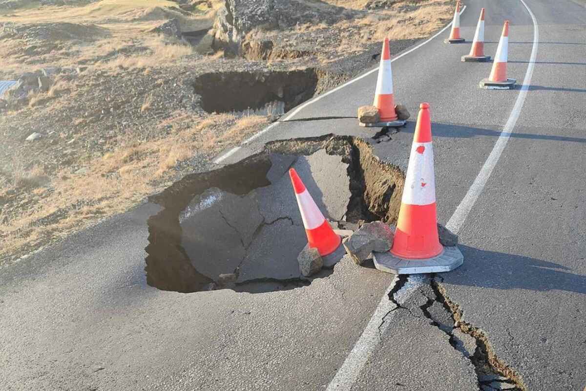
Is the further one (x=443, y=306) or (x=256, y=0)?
(x=256, y=0)

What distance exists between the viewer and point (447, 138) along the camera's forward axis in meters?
6.44

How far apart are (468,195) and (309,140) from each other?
2693 mm

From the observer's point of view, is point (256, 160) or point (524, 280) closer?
point (524, 280)

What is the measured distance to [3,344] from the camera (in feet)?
11.6

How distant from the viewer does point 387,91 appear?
22.9 feet

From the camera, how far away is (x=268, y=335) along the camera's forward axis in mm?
3203

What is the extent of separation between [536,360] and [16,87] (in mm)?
17154

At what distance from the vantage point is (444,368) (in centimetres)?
274

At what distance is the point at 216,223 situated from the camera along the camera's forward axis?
6000mm

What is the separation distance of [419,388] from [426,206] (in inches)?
60.0

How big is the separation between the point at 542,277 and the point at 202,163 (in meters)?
4.65

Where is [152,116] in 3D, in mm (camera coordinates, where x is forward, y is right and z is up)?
(11039, -3367, 1885)

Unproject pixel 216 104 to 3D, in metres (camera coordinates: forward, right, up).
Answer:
(12.27, -2.04, 2.41)

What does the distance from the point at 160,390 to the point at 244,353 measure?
0.56m

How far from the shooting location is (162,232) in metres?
5.29

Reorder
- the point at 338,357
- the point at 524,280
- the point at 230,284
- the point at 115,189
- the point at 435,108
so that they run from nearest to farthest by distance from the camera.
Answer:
the point at 338,357 < the point at 524,280 < the point at 230,284 < the point at 115,189 < the point at 435,108

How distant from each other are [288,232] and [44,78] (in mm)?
13255

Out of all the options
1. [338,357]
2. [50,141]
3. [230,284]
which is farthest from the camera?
[50,141]

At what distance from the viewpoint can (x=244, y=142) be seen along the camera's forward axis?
24.0 ft

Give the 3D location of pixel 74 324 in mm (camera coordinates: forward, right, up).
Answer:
(3689, -1742, -1028)

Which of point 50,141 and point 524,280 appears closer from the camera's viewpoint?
point 524,280

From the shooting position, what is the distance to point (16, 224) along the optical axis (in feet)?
19.8
